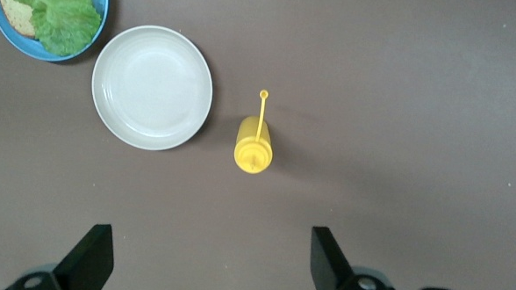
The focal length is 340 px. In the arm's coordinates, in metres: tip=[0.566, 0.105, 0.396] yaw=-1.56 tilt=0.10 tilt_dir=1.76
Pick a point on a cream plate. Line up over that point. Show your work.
Cream plate: pixel (152, 78)
Spot straight below the gripper: (251, 114)
Offset right in the image ≈ -0.163 m
Offset up in the image ≈ 0.061 m
Image right, in the arm's axes = (cos(yaw), sin(yaw)) = (cos(-1.56), sin(-1.56)) = (0.011, -1.000)
Image up, in the arm's axes = (-sin(yaw), cos(yaw)) = (1.000, 0.011)
Move = offset right · image right + offset up · image up = -0.163 · (0.011, -1.000) + 0.061 · (1.000, 0.011) = (0.059, 0.164) m
Target = tip + move = (0.566, 0.105) + (0.059, 0.164) = (0.625, 0.269) m
Length of the move = √(0.059² + 0.164²) = 0.174 m
Lined up already (within 0.02 m)? 0.174 ≥ 0.02, so no
